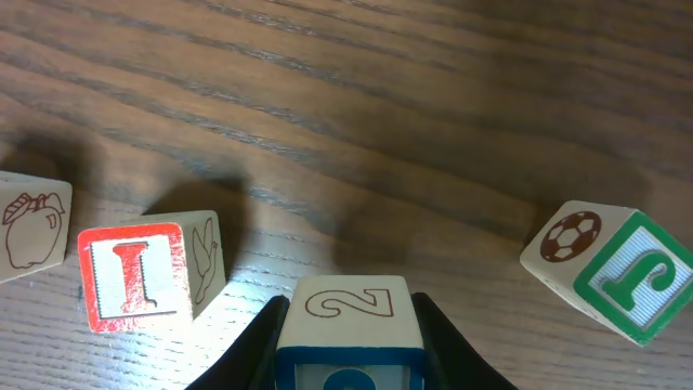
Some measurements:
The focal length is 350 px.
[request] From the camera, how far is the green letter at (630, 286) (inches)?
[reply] 3.9 inches
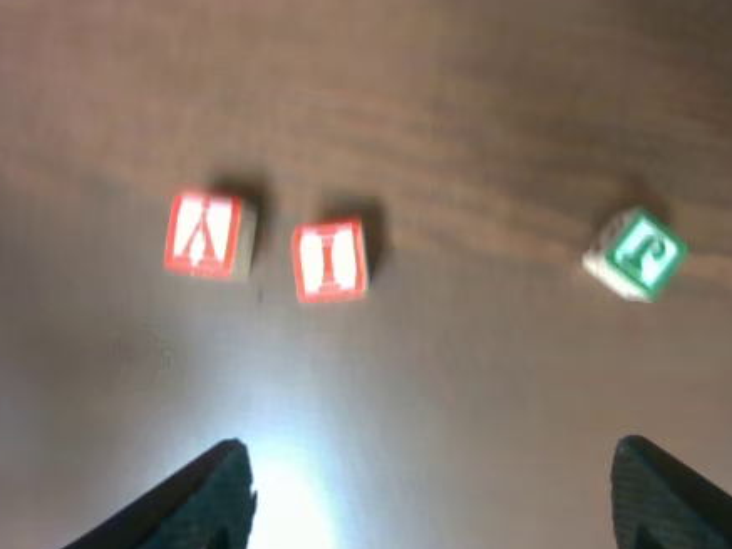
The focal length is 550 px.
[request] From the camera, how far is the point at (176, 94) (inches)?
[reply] 11.1 inches
